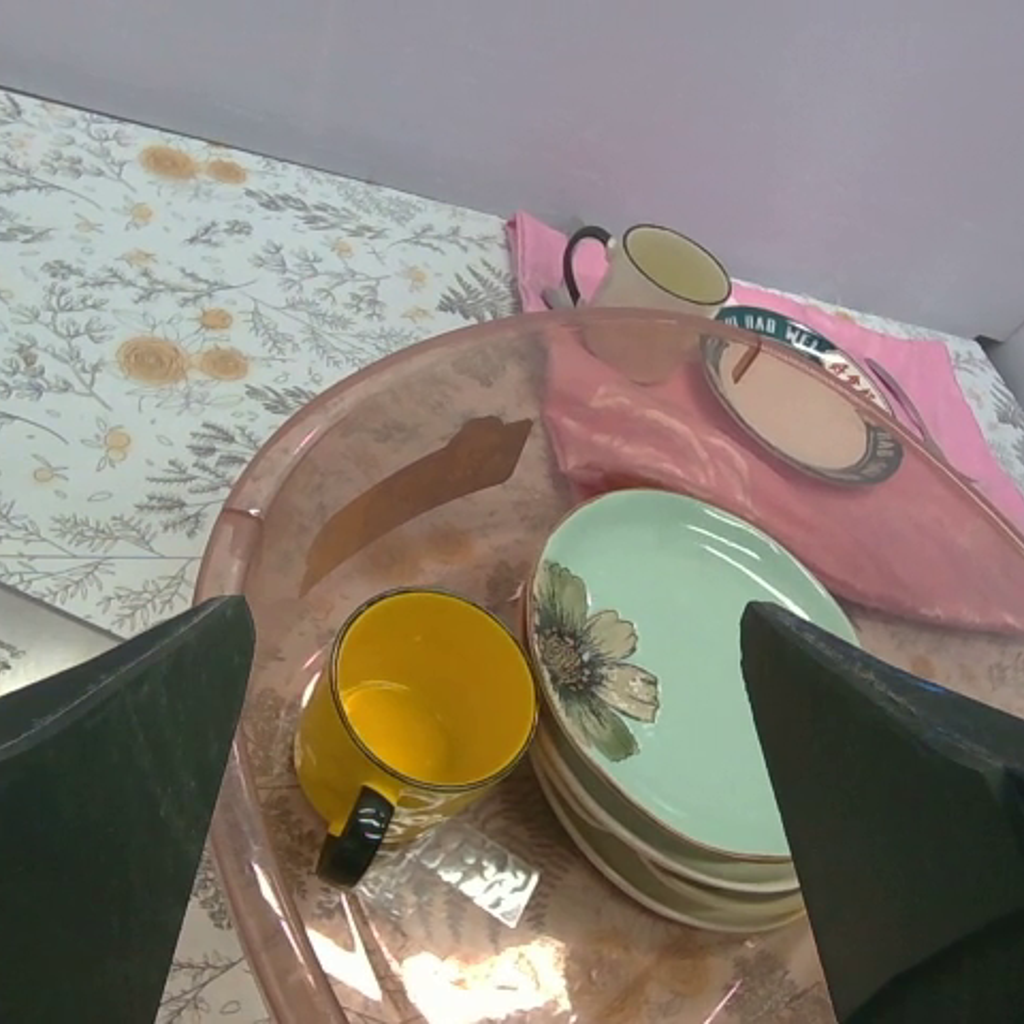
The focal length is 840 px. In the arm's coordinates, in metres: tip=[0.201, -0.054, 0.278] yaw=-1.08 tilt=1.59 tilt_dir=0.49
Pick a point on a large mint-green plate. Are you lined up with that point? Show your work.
Large mint-green plate: at (649, 577)
Spot straight below the gripper: (246, 955)
Offset right in the image ~ 0.160 m
Offset up in the image ~ 0.180 m
Image right, in the arm's axes = (cos(yaw), sin(yaw)) = (cos(-1.08), sin(-1.08)) = (0.471, -0.882)
Image up, in the arm's axes = (-sin(yaw), cos(yaw)) = (0.882, 0.471)
Move = offset right * image right + offset up * image up = 0.160 * (0.471, -0.882) + 0.180 * (0.882, 0.471) = (0.234, -0.056) m
Goal = tip + move = (0.201, -0.054) + (0.234, -0.056) = (0.435, -0.110) m
Distance to move = sqrt(0.234**2 + (-0.056)**2) = 0.241 m
Lined up (within 0.02 m)? 0.241 >= 0.02, so no
